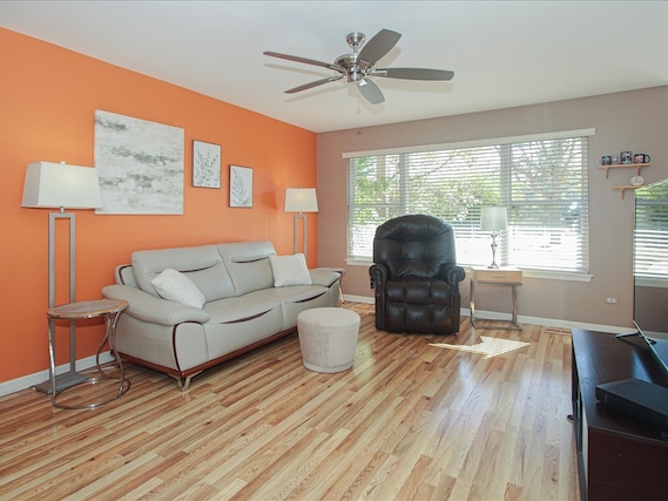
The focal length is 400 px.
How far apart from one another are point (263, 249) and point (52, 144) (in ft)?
7.40

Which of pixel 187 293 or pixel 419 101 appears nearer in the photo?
pixel 187 293

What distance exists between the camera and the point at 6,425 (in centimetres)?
235

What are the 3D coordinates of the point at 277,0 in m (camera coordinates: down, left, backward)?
(-1.51, 0.34, -2.42)

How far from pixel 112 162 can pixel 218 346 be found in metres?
1.83

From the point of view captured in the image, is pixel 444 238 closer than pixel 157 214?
No

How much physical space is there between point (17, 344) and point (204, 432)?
166cm

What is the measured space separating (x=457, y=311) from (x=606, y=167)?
2183 millimetres

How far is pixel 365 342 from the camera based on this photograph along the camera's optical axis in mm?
4049

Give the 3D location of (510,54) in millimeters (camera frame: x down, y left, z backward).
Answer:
(-1575, -1410, -3269)

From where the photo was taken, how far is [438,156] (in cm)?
532

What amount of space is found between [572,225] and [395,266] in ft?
6.62

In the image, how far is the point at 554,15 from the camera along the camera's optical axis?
2664 millimetres

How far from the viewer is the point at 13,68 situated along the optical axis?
274 cm

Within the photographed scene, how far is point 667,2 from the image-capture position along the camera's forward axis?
2521mm

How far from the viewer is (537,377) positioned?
3.18 metres

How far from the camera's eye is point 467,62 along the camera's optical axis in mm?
3431

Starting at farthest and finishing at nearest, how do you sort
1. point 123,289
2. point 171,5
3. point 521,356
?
point 521,356 > point 123,289 > point 171,5

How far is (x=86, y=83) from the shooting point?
3.17 meters

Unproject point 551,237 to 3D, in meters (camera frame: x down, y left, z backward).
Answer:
(-0.15, -2.50, -4.71)

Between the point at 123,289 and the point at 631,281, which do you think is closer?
the point at 123,289

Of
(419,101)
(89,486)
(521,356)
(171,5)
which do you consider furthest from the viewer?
(419,101)

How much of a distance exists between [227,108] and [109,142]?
153 centimetres
